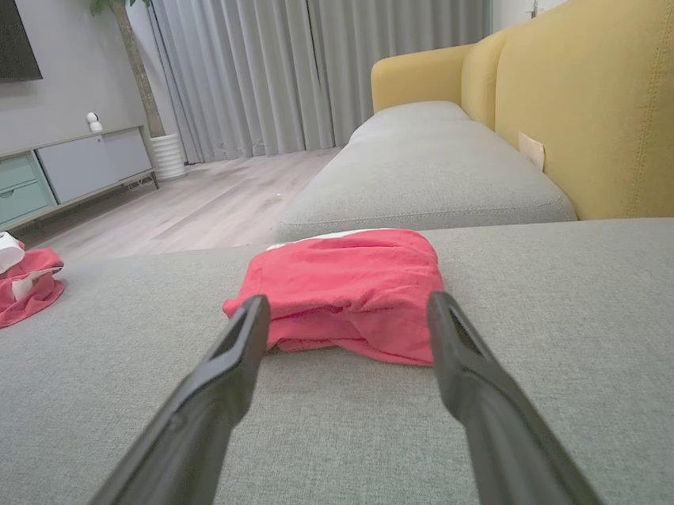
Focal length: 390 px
What's nearer the camera in this picture, the spot at pixel <78, 371> or the spot at pixel <85, 54>?
spot at pixel <78, 371>
Tell me the distance between the camera and the spot at pixel <81, 131>. (Unit: m) Just the number.
2.93
So how far away from us is the spot at pixel <381, 70> in this picture? (Unit: m) Just the number.
2.80
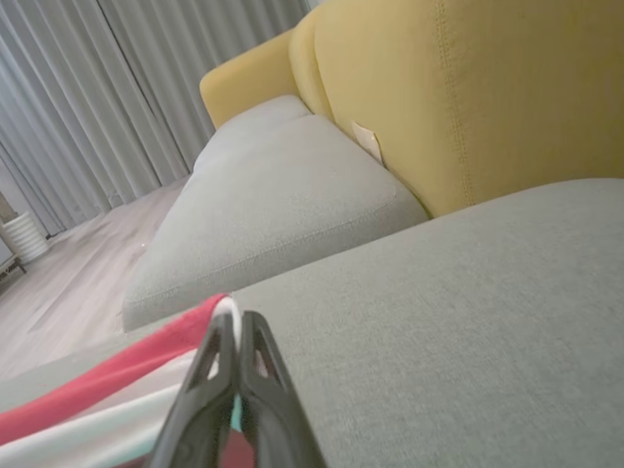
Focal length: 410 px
What's nearer the camera in this picture, the spot at pixel <79, 281> or the spot at pixel <346, 124>?
spot at pixel <346, 124>
Tell me the distance between the camera and the spot at pixel <99, 86>. (Unit: m) Just the number.
3.46
So how far away from us is the spot at pixel <47, 166> in this picture? (Unit: m) Just the number.
3.62
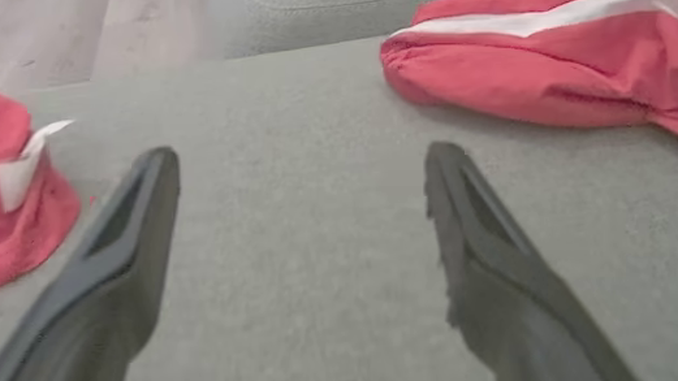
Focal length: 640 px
What's nearer the camera in this picture, the spot at pixel <244, 359> or the spot at pixel <639, 3>?
spot at pixel <244, 359>
Tell me the distance between the camera and the spot at pixel <515, 314>. (Unit: m) Just the number.
0.08
So how far away from us is the spot at pixel <652, 277> in this picture? (Unit: m) Just the number.
0.27
